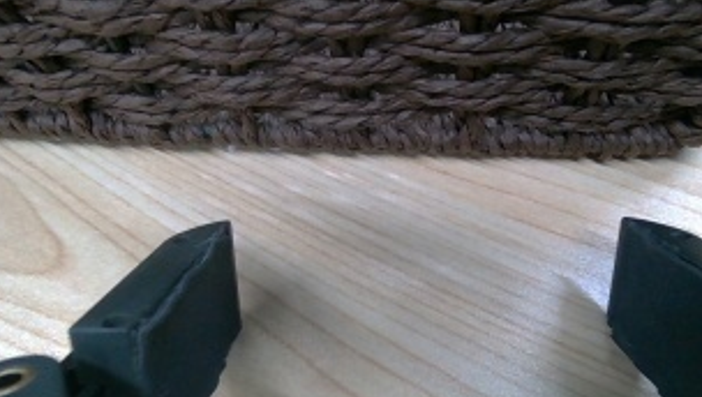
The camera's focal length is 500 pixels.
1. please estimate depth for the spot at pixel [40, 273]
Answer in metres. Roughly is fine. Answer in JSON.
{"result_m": 0.14}
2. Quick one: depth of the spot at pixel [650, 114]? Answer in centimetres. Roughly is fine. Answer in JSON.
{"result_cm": 13}
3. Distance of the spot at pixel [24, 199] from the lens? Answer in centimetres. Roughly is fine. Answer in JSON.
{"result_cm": 15}
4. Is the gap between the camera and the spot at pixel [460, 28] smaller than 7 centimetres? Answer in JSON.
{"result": false}
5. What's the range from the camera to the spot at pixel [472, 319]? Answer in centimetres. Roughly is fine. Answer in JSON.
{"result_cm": 12}
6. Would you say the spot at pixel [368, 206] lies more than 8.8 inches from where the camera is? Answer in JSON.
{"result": false}
